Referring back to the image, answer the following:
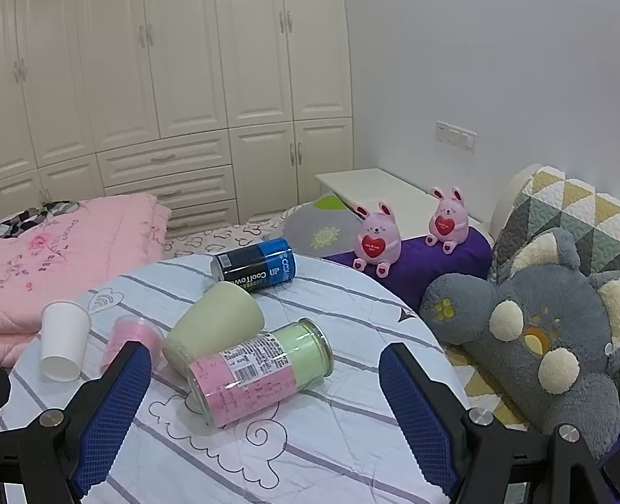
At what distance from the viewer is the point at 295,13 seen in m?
1.721

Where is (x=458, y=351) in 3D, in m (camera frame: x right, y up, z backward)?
(0.382, -0.248, -0.808)

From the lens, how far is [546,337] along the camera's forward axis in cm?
59.2

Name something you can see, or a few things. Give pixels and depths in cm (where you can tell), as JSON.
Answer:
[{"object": "grey plush toy", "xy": [536, 338], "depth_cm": 61.1}, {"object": "jar", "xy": [261, 372], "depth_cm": 29.4}, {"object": "patterned cushion", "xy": [610, 242]}]

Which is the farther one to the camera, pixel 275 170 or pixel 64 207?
pixel 275 170

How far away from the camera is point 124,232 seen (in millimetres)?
1148

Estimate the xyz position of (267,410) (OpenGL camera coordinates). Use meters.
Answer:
(-0.038, -0.156, -0.318)

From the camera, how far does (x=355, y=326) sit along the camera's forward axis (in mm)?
428

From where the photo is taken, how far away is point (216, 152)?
193.8 cm

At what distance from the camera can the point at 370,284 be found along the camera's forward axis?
51.5 cm

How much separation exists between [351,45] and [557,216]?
1.656m

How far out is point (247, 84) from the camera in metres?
1.828

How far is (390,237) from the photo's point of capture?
2.581ft

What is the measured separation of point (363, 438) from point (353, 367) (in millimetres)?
94

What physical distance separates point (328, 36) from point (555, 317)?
1.946 meters

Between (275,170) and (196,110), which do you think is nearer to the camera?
(196,110)

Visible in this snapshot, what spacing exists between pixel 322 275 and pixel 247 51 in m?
1.724

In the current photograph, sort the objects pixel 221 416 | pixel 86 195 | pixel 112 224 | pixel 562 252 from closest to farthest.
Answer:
1. pixel 221 416
2. pixel 562 252
3. pixel 112 224
4. pixel 86 195
